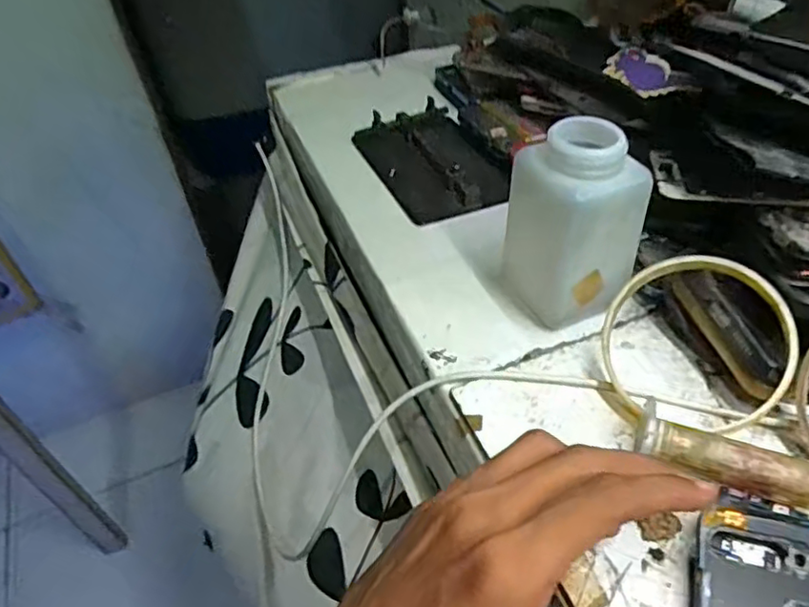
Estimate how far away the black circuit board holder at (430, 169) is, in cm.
42.4
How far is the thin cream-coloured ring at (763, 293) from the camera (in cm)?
28.5
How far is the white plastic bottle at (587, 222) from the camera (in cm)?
30.9
